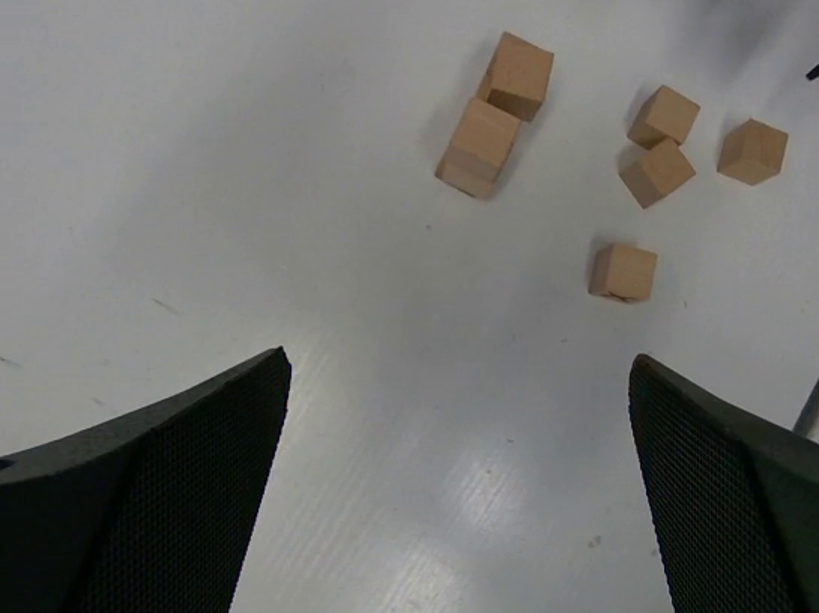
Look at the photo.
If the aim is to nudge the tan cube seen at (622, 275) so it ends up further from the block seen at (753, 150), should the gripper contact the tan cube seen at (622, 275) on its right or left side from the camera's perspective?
Right.
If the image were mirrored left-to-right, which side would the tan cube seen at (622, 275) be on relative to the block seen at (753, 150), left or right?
Right.
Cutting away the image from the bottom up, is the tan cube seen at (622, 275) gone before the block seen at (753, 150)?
Yes.
